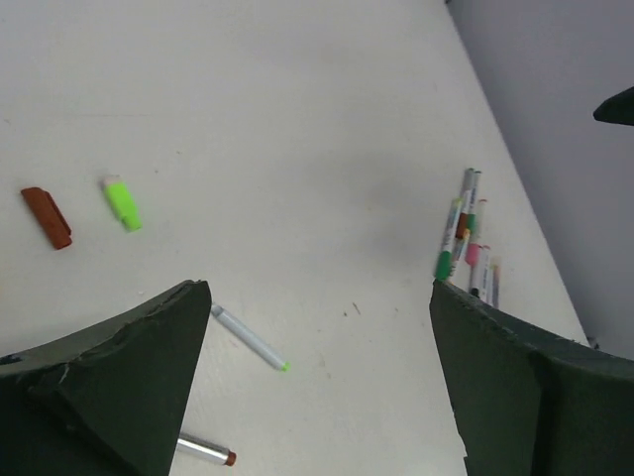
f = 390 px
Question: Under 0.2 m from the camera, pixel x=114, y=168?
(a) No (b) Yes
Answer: (a)

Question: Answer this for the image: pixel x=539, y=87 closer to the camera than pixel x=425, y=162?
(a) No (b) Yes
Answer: (a)

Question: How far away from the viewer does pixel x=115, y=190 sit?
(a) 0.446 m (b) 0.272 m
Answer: (b)

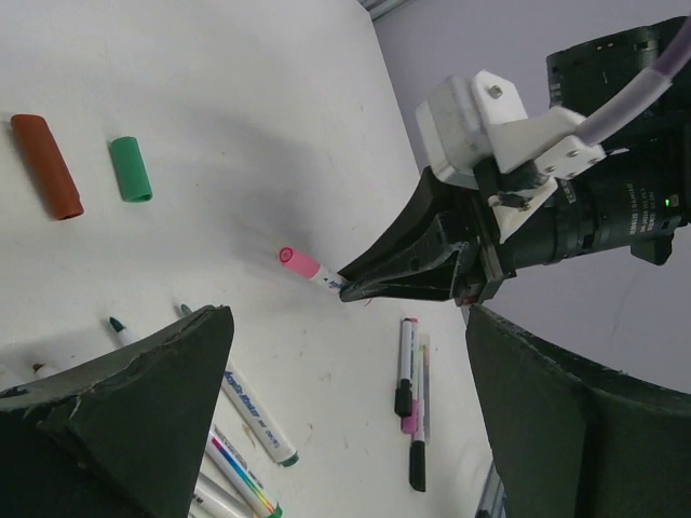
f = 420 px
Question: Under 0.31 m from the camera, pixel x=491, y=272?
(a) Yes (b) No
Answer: (a)

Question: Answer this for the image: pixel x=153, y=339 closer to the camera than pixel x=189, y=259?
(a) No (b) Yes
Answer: (b)

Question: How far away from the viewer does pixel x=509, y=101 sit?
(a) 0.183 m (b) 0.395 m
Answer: (a)

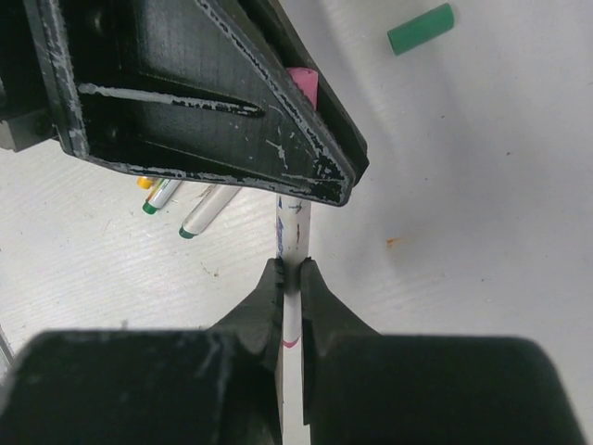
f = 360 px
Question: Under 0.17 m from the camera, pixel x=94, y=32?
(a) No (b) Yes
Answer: (b)

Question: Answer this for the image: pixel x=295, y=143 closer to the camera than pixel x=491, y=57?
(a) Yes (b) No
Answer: (a)

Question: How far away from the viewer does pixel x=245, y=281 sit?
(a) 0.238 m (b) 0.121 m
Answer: (a)

